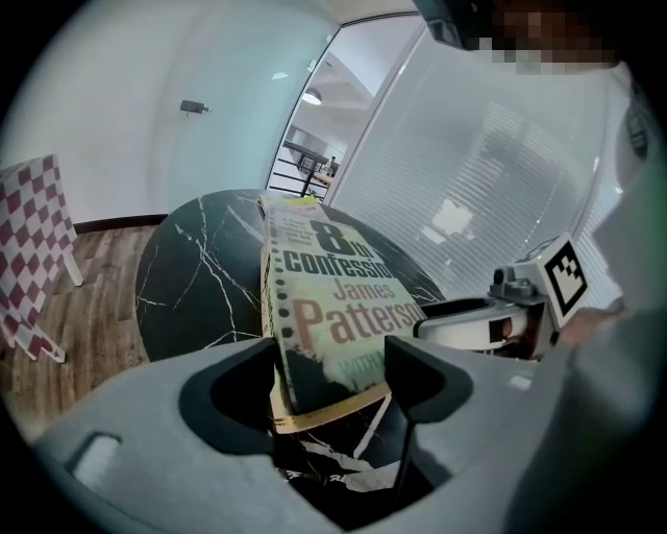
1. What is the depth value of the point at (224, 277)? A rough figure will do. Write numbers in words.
One hundred eighty-six millimetres
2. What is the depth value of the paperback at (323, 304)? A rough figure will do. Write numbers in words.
One hundred thirty-two millimetres
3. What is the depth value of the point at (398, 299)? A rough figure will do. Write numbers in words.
One hundred sixty-nine millimetres
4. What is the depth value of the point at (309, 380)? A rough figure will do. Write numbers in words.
Ninety-two millimetres
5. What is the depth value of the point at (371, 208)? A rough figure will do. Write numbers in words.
Seven hundred fifty-six millimetres
